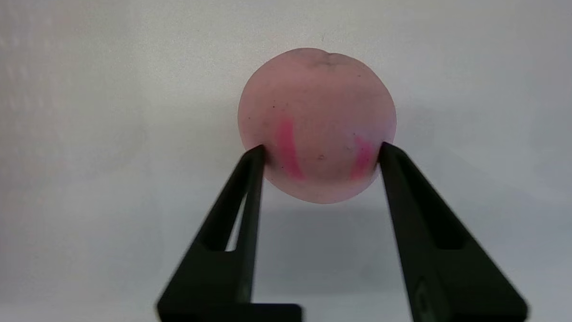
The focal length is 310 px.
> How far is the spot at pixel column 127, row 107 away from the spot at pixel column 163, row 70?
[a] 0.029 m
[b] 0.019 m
a
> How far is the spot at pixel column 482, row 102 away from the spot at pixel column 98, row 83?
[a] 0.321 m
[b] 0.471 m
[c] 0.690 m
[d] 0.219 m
d
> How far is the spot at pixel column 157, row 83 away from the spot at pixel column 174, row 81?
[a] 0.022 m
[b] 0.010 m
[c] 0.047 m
b
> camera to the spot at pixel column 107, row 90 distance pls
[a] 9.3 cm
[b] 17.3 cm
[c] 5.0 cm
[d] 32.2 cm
b
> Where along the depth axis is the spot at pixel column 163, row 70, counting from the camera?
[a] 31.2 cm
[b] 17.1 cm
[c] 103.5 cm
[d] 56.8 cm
b
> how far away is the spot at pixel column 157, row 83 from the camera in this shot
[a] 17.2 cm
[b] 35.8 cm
a
